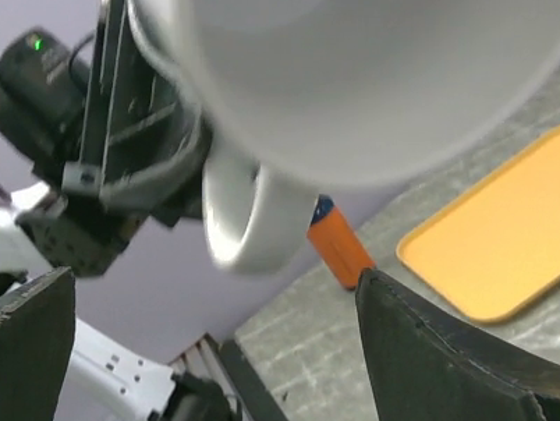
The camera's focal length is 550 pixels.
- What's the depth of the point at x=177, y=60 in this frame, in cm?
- about 9 cm
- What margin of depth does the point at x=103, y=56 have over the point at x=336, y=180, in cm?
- about 12 cm
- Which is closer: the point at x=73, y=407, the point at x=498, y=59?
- the point at x=498, y=59
